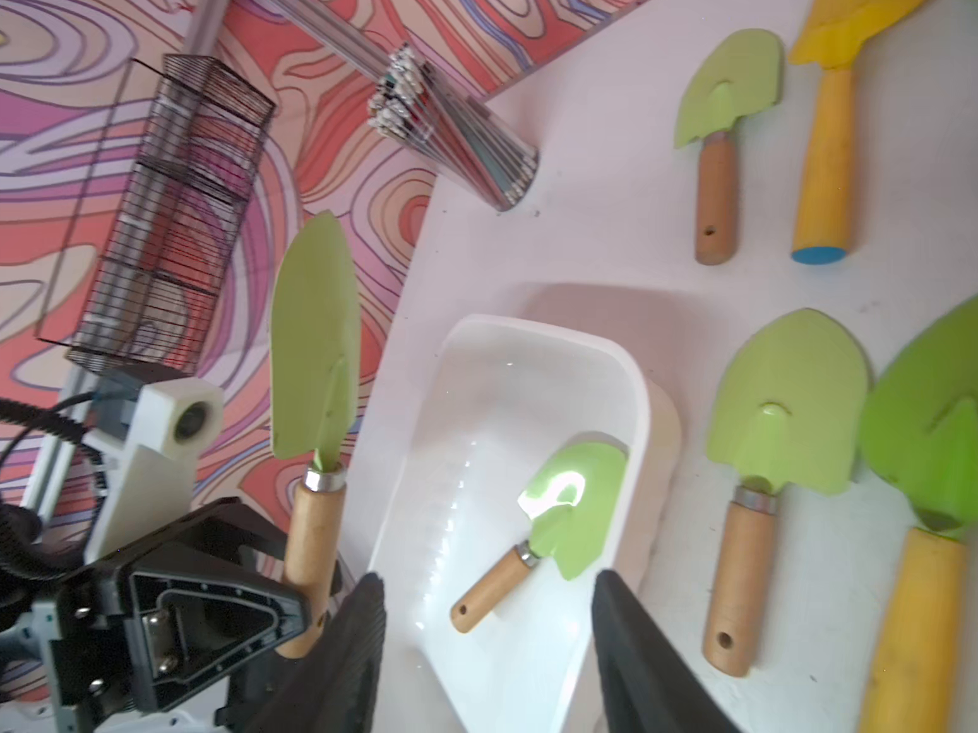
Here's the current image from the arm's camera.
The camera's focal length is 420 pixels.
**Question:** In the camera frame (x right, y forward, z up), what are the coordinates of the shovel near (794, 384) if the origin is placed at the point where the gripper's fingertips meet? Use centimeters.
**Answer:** (17.2, 14.1, 3.5)

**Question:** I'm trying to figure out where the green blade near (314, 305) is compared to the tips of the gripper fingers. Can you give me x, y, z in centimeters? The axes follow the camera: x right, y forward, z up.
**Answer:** (-7.5, 9.0, 7.0)

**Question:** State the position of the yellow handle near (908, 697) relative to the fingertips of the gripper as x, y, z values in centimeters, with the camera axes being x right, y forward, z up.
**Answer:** (16.3, 6.9, -7.3)

